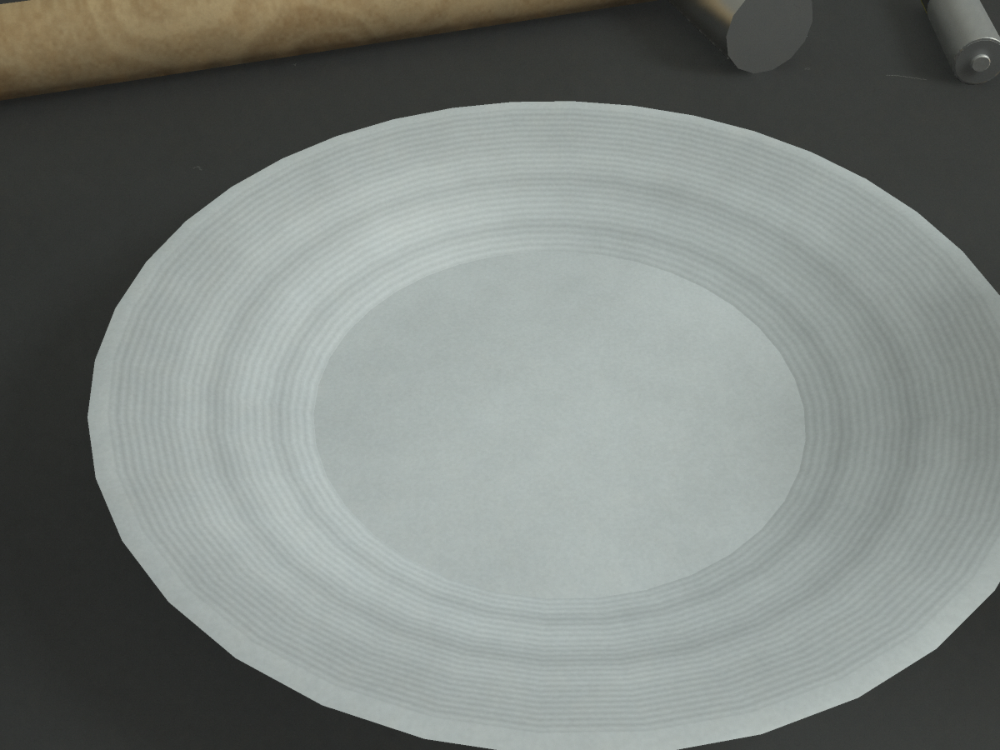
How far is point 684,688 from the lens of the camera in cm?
14.7

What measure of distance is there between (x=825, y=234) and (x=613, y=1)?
0.14 m

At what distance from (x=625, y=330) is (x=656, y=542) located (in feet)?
0.18

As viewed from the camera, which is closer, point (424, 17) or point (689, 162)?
point (689, 162)

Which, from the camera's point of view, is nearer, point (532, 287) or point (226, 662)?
point (226, 662)

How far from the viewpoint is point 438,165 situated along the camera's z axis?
0.25 metres

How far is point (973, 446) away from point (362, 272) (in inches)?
4.92

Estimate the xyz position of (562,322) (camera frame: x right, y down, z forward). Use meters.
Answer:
(0.013, -0.011, 0.224)

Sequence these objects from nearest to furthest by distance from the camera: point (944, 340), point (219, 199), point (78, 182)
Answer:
1. point (944, 340)
2. point (219, 199)
3. point (78, 182)

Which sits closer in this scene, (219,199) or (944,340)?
(944,340)

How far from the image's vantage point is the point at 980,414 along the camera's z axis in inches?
7.25

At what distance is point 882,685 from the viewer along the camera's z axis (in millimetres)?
167

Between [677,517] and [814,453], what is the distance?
30mm

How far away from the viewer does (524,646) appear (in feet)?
0.53

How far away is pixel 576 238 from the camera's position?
0.24 m

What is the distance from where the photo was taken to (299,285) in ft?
0.74

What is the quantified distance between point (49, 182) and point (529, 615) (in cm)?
17.9

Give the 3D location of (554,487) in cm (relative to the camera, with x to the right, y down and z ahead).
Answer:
(1.0, 2.0, 19.1)

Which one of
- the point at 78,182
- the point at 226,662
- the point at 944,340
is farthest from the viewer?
the point at 78,182

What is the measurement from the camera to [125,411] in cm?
18.3

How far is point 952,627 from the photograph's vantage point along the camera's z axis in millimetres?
149

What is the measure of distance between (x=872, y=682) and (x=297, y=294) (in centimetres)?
13.4

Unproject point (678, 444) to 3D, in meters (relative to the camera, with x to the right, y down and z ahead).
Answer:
(0.033, 0.013, 0.199)
